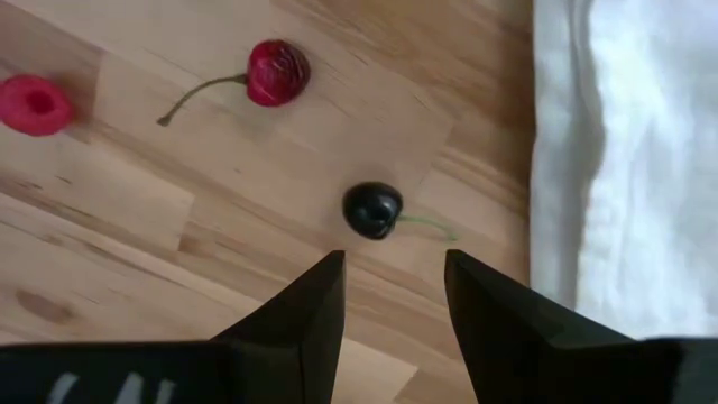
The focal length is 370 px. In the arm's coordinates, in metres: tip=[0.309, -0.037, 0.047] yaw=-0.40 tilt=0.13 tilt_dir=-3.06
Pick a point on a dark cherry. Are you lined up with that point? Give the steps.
Dark cherry: at (373, 210)
Spot straight below the gripper: (404, 205)
Error right in the picture: about -0.012 m
Error up in the picture: about 0.000 m
Picture right, in the arm's axes = (cos(yaw), sin(yaw)) = (cos(-0.40), sin(-0.40)) = (0.921, -0.389)
Picture up, in the arm's axes = (-sin(yaw), cos(yaw)) = (0.389, 0.921)
Move = error right * picture right + error up * picture up = -0.012 * (0.921, -0.389) + 0.000 * (0.389, 0.921) = (-0.011, 0.005) m
New position = tip + move = (0.309, -0.037) + (-0.011, 0.005) = (0.298, -0.032) m
Length of the move = sqrt((-0.011)^2 + 0.005^2) = 0.012 m
Lined up (within 0.02 m)? 0.012 < 0.02, so yes
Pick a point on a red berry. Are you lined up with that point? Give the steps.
Red berry: at (36, 106)
Spot straight below the gripper: (404, 205)
Error right in the picture: about -0.139 m
Error up in the picture: about 0.039 m
Picture right, in the arm's axes = (cos(yaw), sin(yaw)) = (cos(-0.40), sin(-0.40)) = (0.921, -0.389)
Picture up, in the arm's axes = (-sin(yaw), cos(yaw)) = (0.389, 0.921)
Move = error right * picture right + error up * picture up = -0.139 * (0.921, -0.389) + 0.039 * (0.389, 0.921) = (-0.113, 0.090) m
New position = tip + move = (0.309, -0.037) + (-0.113, 0.090) = (0.196, 0.053) m
Length of the move = sqrt((-0.113)^2 + 0.090^2) = 0.144 m
Lined up (within 0.02 m)? 0.144 >= 0.02, so no
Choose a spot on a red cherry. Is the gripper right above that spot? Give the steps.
Red cherry: at (276, 71)
Spot straight below the gripper: (404, 205)
Error right in the picture: about -0.047 m
Error up in the picture: about 0.052 m
Picture right, in the arm's axes = (cos(yaw), sin(yaw)) = (cos(-0.40), sin(-0.40)) = (0.921, -0.389)
Picture up, in the arm's axes = (-sin(yaw), cos(yaw)) = (0.389, 0.921)
Move = error right * picture right + error up * picture up = -0.047 * (0.921, -0.389) + 0.052 * (0.389, 0.921) = (-0.023, 0.066) m
New position = tip + move = (0.309, -0.037) + (-0.023, 0.066) = (0.286, 0.029) m
Length of the move = sqrt((-0.023)^2 + 0.066^2) = 0.070 m
Lined up (within 0.02 m)? 0.070 >= 0.02, so no
